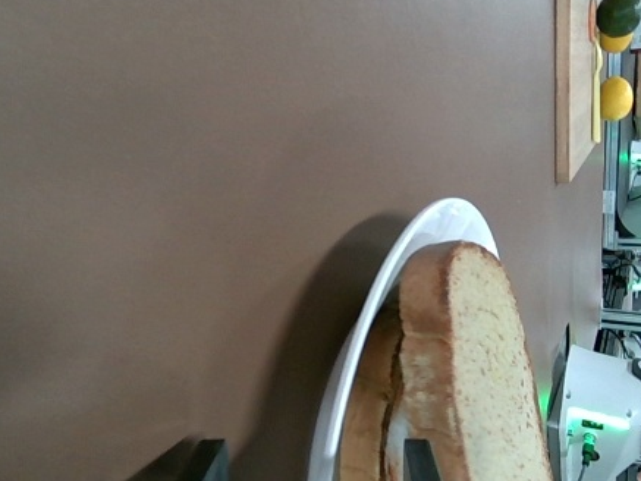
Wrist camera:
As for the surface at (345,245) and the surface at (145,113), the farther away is the surface at (345,245).
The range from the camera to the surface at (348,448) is 208 mm.
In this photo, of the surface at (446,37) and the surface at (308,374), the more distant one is the surface at (446,37).
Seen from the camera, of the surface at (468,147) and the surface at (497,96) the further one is the surface at (497,96).
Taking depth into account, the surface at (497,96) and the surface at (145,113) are 349 mm apart.
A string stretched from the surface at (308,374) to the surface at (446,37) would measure 217 mm.
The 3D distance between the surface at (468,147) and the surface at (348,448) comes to 231 mm.
